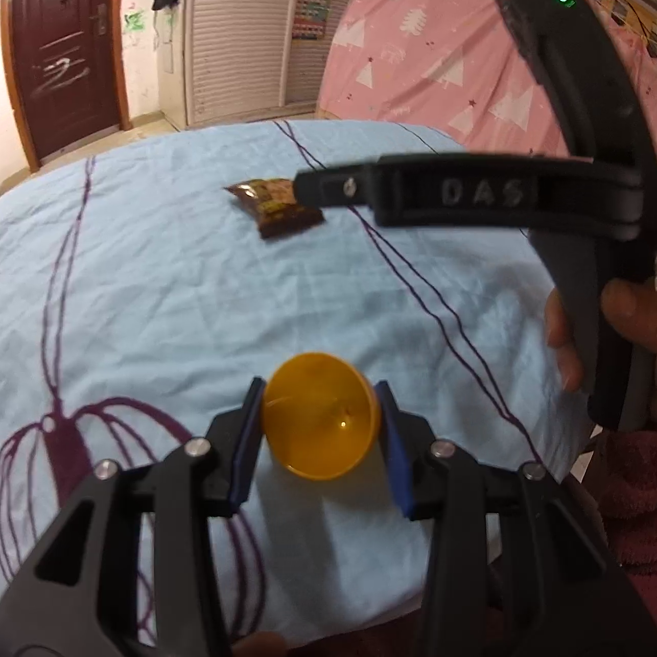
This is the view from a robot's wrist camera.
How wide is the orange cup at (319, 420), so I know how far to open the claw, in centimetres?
I'd say 4.2 centimetres.
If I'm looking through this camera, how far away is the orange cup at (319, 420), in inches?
About 4.1 inches.
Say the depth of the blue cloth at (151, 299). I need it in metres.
Close to 0.150 metres.
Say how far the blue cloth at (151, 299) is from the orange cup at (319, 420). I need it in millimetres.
They're about 110 millimetres apart.
